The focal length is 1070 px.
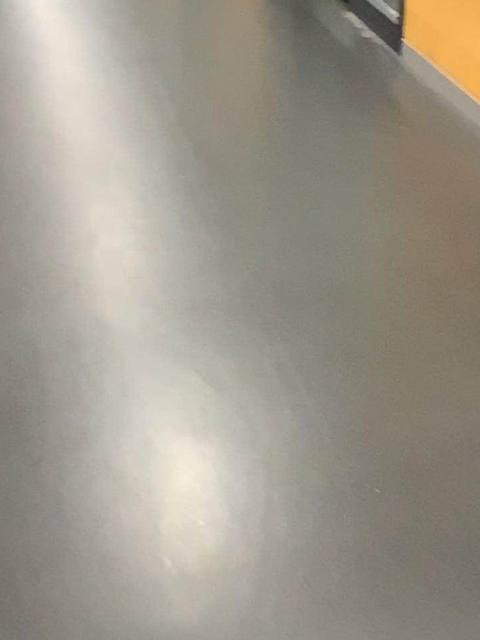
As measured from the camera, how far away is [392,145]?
11.2ft

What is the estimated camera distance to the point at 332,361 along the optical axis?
2398 millimetres

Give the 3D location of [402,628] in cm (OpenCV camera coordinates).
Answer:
(27, 50, 175)

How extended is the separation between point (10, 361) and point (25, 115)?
1.54 m

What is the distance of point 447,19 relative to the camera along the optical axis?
12.1ft

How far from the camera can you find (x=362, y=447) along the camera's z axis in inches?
84.3

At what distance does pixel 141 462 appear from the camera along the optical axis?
2129 millimetres

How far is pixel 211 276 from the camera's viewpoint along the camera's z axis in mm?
2749

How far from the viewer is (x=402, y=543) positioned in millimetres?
1913

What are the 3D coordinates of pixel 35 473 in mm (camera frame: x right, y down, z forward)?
(-401, 300, 2118)

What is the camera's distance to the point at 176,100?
12.5ft

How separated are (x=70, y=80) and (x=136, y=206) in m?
1.13

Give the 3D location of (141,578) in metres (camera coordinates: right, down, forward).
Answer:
(-0.17, 0.45, 1.87)

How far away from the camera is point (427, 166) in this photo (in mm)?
3257
